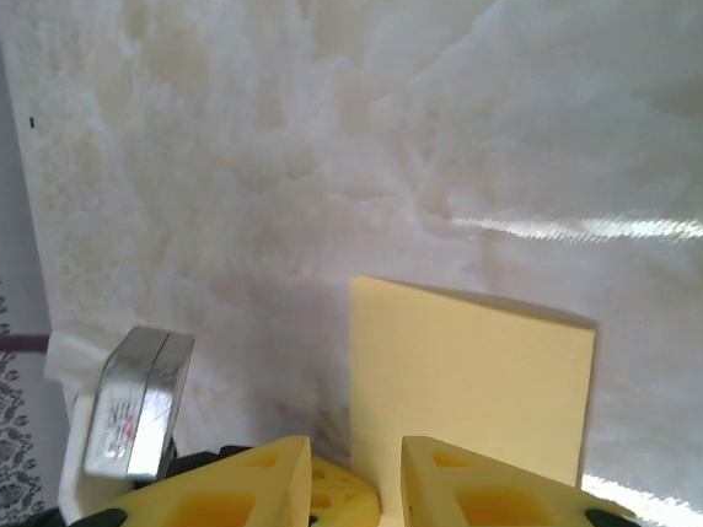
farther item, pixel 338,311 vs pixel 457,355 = Pixel 338,311
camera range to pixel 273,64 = 21.3 centimeters
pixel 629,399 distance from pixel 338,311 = 11.3 centimeters
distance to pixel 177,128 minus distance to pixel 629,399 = 15.0 centimeters
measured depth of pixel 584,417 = 13.8 centimeters
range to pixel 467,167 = 15.4 centimeters
